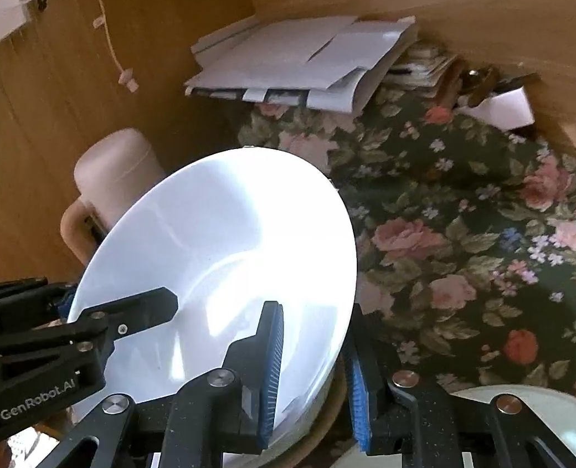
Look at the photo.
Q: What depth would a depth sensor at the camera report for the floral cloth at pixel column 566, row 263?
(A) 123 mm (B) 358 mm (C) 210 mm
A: (C) 210 mm
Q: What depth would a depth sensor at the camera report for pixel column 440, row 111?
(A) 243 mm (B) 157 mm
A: (A) 243 mm
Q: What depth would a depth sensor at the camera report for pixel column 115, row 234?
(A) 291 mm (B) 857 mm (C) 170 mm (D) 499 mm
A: (C) 170 mm
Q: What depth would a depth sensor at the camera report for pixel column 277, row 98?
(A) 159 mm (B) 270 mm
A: (B) 270 mm
